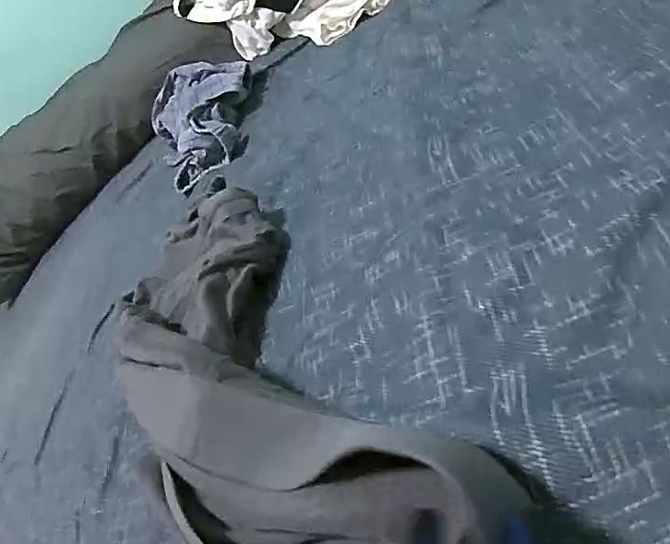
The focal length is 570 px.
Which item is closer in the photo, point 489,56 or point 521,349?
point 521,349

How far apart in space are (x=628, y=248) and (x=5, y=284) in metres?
1.130

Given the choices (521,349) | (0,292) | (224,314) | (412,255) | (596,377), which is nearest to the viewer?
(596,377)

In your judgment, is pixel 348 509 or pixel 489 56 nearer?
pixel 348 509

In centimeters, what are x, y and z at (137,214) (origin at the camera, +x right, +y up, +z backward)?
(-22.5, 7.2, -62.0)

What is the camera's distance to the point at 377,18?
1.778 ft

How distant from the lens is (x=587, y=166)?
19.1cm

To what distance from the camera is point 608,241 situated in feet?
0.531

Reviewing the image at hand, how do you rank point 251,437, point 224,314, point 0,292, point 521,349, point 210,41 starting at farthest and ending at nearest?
point 0,292 → point 210,41 → point 224,314 → point 251,437 → point 521,349

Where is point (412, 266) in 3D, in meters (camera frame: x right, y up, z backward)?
(0.029, 0.002, -0.217)

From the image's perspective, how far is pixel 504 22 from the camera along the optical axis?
0.332 meters

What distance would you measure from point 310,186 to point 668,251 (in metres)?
0.225

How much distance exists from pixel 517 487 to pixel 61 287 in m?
0.720

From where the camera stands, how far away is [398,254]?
229mm

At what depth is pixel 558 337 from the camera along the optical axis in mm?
152

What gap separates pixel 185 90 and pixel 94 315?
0.882 ft

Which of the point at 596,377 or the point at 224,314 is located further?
the point at 224,314

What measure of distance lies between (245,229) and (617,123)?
0.199 m

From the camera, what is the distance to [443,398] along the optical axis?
0.164 m

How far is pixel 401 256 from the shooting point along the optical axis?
0.741ft

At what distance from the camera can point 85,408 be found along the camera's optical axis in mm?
375

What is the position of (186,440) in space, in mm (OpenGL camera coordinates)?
(-58, -60, -203)

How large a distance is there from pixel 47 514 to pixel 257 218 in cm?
23.9
